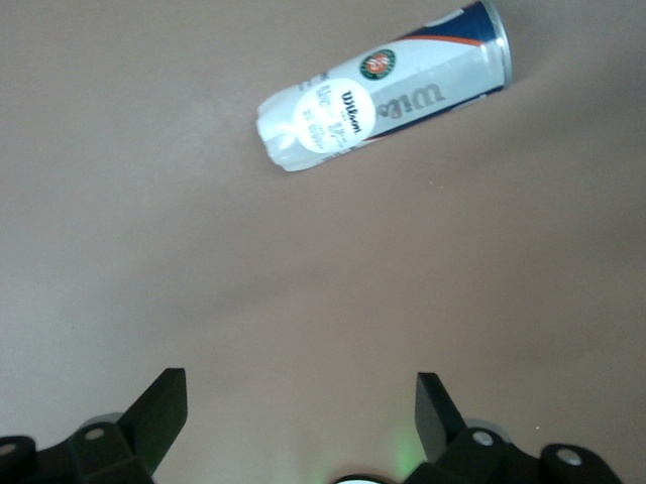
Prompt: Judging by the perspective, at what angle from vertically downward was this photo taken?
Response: 26°

